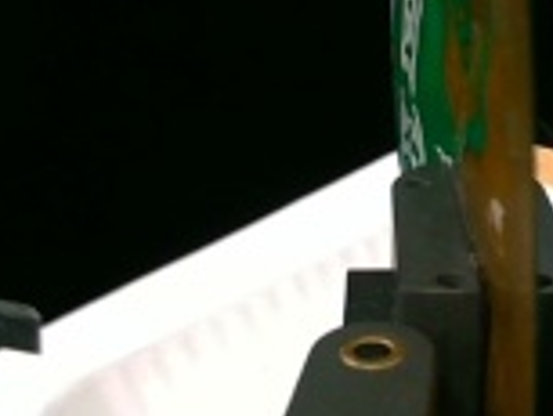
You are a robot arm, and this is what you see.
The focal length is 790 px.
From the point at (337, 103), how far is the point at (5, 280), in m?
Roughly 0.64 m.
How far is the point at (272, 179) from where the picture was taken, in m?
1.46 m from the camera.
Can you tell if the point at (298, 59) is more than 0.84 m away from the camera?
yes
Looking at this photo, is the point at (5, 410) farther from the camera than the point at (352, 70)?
no
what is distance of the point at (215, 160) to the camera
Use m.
Roughly 1.39 m.
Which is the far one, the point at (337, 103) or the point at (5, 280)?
It's the point at (337, 103).
